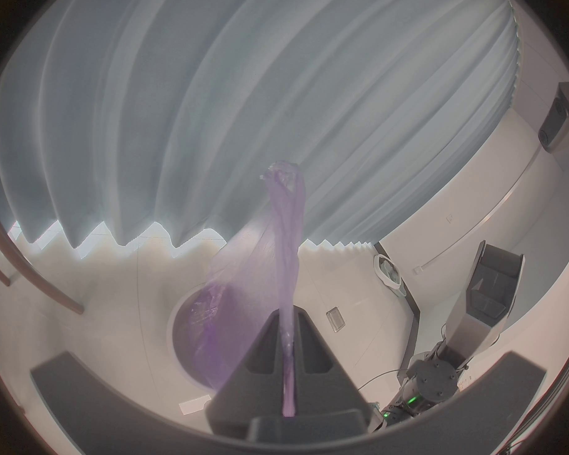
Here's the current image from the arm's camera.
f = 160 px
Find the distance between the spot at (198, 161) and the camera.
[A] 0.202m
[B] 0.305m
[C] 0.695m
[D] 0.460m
B
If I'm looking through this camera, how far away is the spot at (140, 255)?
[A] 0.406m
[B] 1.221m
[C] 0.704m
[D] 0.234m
A
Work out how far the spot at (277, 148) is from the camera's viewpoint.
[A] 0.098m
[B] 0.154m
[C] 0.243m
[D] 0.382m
D
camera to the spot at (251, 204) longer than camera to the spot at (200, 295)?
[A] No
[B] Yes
B
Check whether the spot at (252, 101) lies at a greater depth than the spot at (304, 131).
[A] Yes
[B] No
B
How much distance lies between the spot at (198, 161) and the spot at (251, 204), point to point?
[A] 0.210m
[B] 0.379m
A
